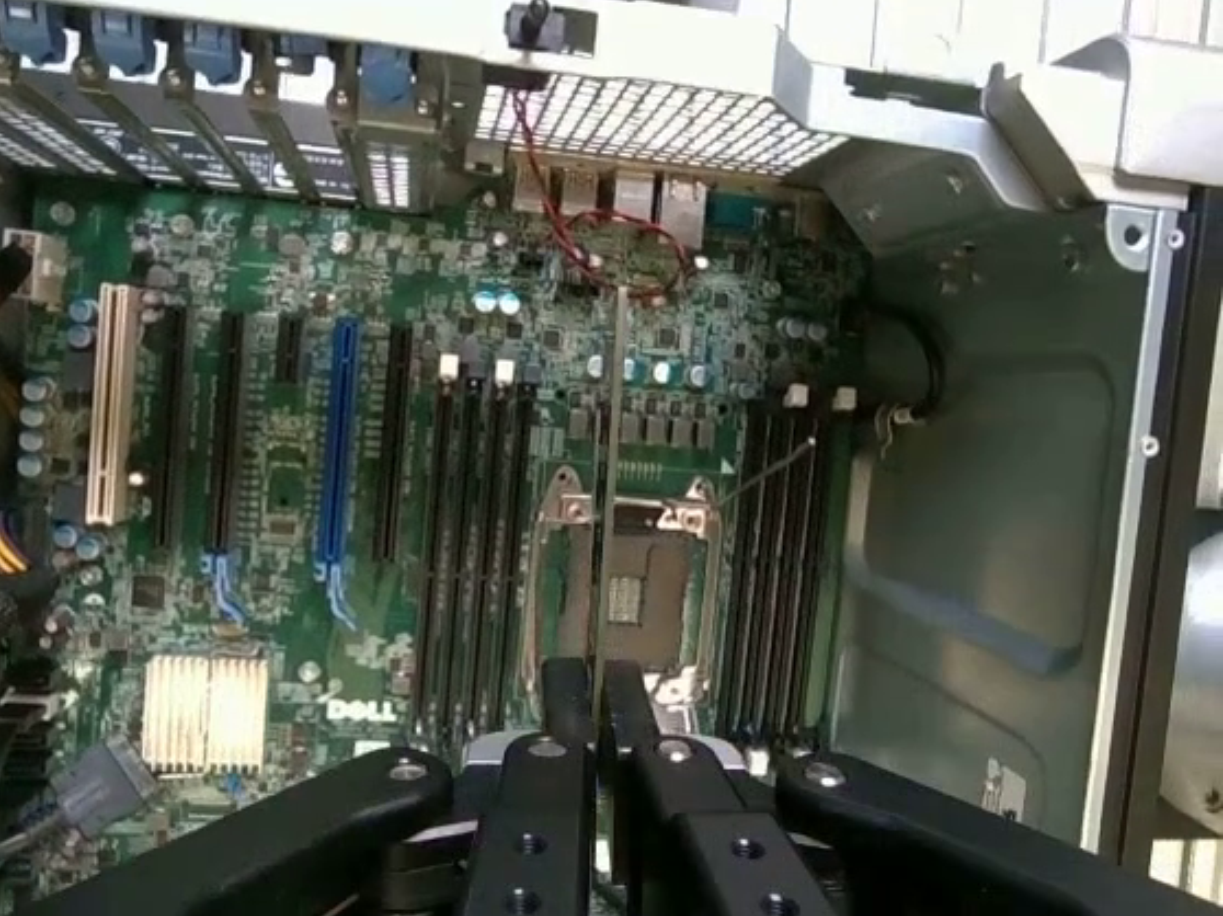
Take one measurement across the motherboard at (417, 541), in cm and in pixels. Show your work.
Real size ≈ 31.2 cm
Endpoints: (24, 536), (826, 547)
Size in the image = √((826 - 24)² + (547 - 536)²) = 802 px
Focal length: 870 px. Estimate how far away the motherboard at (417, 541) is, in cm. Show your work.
Distance from the camera = focal length × real size / size in the image = 870 × 31.2 / 802 = 33.8 cm
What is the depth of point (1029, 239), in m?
0.25
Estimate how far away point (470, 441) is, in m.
0.34
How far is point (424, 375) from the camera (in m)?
0.34
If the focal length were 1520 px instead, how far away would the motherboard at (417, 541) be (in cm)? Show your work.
Distance from the camera = focal length × real size / size in the image = 1520 × 31.2 / 802 = 59.1 cm
